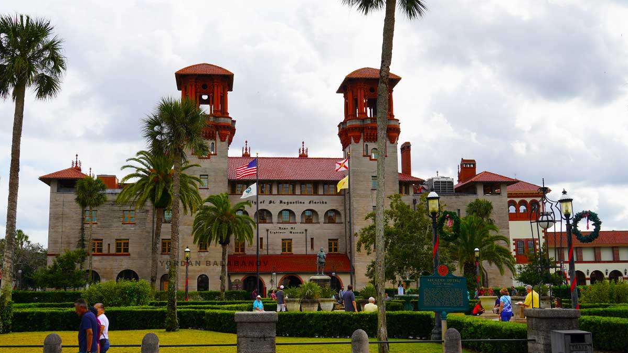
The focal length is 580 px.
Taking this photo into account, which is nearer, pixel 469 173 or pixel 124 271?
pixel 124 271

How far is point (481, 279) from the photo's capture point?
59.5 metres

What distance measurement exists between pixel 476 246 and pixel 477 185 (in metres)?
15.7

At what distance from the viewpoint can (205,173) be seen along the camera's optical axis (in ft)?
199

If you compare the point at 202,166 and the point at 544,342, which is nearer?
the point at 544,342

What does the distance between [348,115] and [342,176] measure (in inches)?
269

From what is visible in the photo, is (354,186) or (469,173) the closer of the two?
(354,186)

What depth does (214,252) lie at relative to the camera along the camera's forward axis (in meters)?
60.3

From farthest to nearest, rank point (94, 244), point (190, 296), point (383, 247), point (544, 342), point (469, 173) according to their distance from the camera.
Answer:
point (469, 173)
point (94, 244)
point (190, 296)
point (383, 247)
point (544, 342)

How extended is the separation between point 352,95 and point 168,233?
81.4 feet

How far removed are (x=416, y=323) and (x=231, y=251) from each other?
43.4 meters

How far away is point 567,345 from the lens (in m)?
13.7

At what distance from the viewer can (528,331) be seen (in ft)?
49.9

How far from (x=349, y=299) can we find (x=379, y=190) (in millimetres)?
9511

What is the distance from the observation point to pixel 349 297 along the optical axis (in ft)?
85.8

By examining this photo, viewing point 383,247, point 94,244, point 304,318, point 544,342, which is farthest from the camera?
point 94,244

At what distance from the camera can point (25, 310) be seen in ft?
86.4

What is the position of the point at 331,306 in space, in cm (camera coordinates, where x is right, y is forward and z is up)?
(91, 3060, -685)

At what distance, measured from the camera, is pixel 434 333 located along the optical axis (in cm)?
1875

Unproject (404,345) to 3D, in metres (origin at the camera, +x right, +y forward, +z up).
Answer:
(3.03, 19.44, -5.64)

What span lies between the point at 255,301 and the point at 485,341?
45.4ft

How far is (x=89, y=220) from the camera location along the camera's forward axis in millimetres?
60807

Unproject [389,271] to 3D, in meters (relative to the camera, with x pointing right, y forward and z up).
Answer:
(6.45, 49.81, -8.09)
